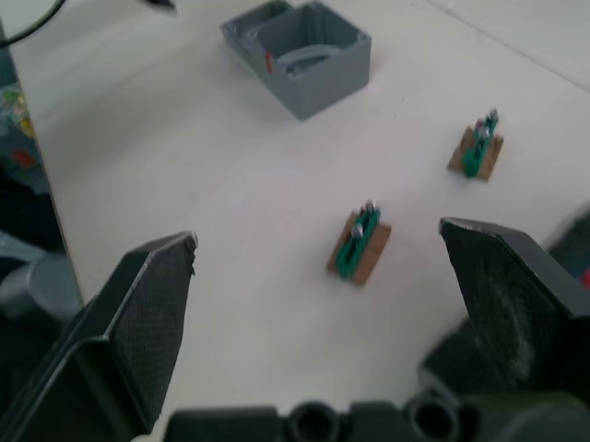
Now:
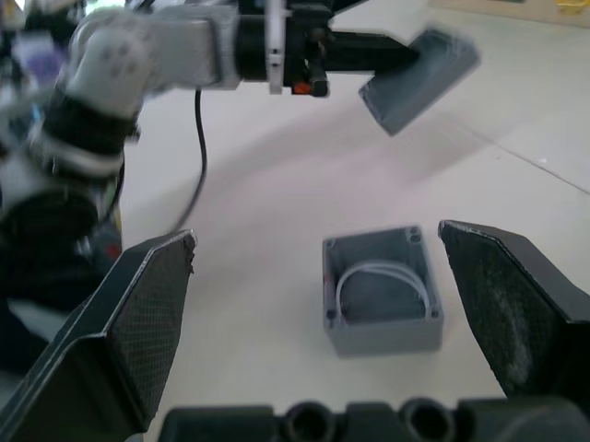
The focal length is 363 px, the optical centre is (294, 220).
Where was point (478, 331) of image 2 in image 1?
on the gripper
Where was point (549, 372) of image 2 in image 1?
on the gripper
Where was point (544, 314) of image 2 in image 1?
on the gripper
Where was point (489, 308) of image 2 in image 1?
on the gripper
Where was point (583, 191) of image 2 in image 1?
[484, 34]
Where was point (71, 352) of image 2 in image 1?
on the gripper
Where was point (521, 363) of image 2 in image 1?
on the gripper
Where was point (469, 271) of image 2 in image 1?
on the gripper
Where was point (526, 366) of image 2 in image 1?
on the gripper
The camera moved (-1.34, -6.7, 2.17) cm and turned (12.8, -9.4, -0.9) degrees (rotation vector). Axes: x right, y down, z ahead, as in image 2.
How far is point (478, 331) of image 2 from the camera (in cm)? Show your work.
Same point in image 1: it moves with the camera, so can't triangulate
Depth by eye ≈ 8.2 cm
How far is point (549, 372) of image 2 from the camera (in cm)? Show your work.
Same point in image 1: it moves with the camera, so can't triangulate
Depth by eye ≈ 6.1 cm
